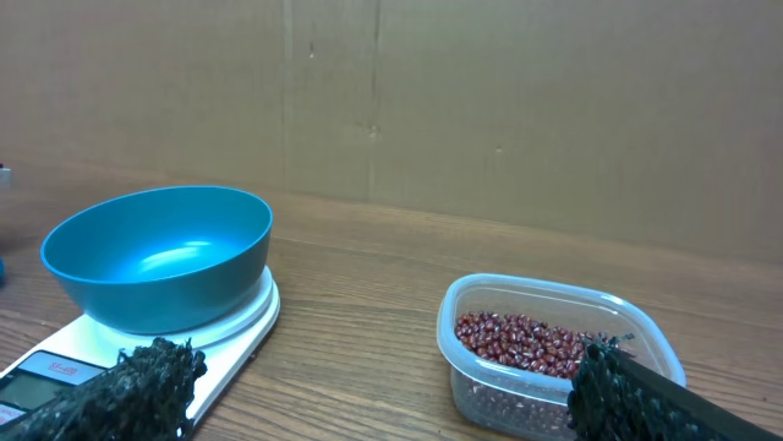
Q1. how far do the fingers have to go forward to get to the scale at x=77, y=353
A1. ~6.2 inches

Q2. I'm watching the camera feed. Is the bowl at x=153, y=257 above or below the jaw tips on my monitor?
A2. above

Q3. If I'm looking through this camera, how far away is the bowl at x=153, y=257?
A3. ~15.1 inches

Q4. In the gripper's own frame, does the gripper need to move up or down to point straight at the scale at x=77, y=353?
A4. down

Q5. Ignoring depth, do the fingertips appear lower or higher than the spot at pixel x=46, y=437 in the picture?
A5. higher

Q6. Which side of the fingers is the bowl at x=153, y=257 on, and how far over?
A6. left 9.0 inches

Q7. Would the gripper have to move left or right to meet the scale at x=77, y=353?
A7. left

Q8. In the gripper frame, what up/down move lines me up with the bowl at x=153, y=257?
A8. down 4.8 inches

